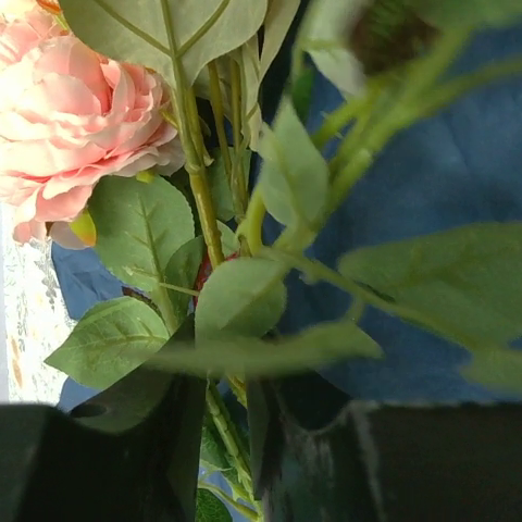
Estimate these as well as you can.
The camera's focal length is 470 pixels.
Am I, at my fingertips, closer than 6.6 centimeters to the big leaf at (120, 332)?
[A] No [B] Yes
B
